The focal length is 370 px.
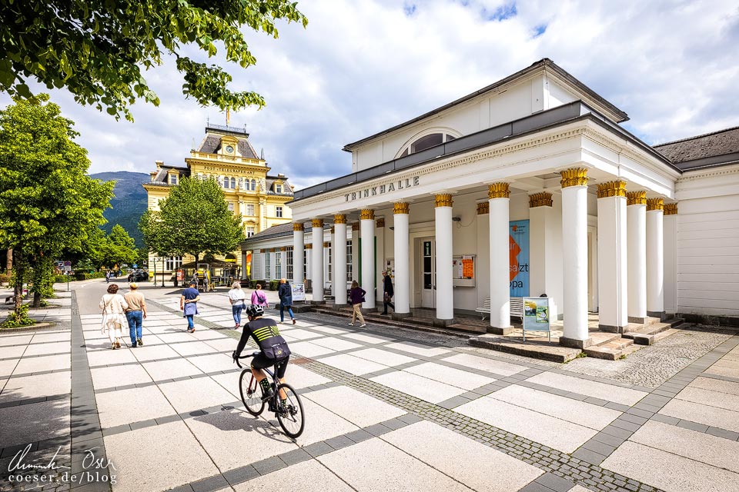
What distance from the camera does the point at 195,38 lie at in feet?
15.0

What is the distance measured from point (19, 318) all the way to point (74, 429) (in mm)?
11824

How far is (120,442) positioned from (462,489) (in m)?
4.33

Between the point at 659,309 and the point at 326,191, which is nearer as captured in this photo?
the point at 659,309

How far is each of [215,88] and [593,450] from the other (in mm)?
7363

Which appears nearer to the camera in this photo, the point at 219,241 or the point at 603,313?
the point at 603,313

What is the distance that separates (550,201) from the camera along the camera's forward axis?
1291cm

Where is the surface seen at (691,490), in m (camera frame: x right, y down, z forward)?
(3.29, 2.51, 3.76)

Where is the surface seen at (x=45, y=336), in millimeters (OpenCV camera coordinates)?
(-10563, 2945, 11961)

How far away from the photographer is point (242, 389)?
5973 millimetres

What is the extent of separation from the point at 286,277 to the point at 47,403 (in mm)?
28484

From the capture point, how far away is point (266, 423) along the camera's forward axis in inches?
211

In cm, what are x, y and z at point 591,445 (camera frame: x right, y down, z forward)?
(284, 255, 470)

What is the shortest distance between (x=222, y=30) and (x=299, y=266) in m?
16.3

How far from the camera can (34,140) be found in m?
13.7

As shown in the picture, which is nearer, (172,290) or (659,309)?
(659,309)

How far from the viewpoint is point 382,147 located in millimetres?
17906

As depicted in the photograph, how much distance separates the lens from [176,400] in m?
6.31

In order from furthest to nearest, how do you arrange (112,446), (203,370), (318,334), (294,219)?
1. (294,219)
2. (318,334)
3. (203,370)
4. (112,446)

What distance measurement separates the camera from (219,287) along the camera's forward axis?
39.7 metres

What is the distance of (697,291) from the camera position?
543 inches

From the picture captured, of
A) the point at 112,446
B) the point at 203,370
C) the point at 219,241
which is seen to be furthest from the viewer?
the point at 219,241

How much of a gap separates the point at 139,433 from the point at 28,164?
42.5ft
